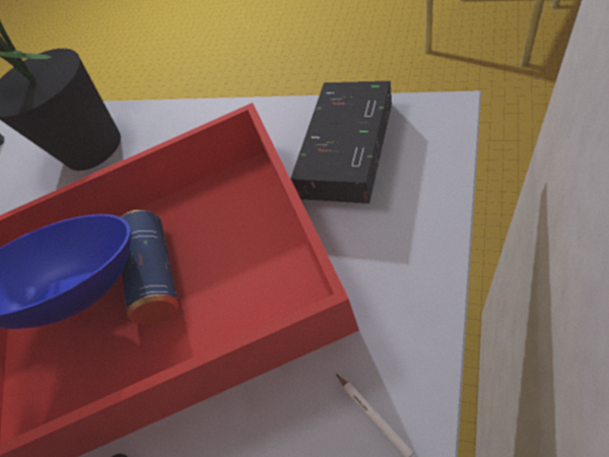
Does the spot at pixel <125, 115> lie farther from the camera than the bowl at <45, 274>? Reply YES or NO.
YES
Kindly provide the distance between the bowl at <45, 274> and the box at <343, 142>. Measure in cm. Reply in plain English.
Roughly 37.9 cm.
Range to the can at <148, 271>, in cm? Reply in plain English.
I'd say 44.2 cm.
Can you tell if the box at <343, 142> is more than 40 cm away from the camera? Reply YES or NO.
YES
